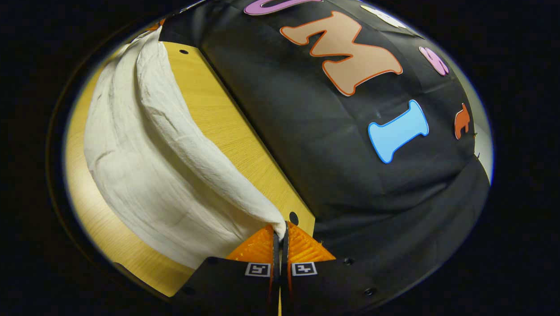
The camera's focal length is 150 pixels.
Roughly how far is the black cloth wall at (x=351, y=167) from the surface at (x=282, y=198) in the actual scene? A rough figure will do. 273 mm
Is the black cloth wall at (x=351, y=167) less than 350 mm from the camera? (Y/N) N
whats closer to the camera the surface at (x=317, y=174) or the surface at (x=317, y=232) The surface at (x=317, y=174)
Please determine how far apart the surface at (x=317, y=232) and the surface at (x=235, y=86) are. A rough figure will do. 841 mm
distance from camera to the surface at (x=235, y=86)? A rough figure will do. 472 mm
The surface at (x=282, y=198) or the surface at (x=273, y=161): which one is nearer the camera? The surface at (x=282, y=198)
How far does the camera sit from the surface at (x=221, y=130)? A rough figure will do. 384 mm
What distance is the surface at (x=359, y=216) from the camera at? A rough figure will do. 550 mm
